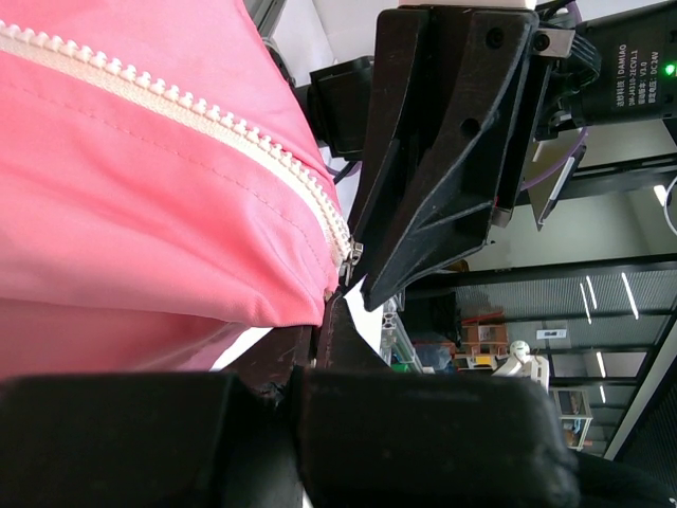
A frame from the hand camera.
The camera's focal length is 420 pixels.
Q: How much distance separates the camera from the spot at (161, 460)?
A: Estimated at 3.0 cm.
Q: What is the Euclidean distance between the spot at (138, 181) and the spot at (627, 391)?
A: Best guess: 594.5 cm.
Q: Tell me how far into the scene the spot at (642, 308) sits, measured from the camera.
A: Roughly 419.1 cm from the viewpoint.
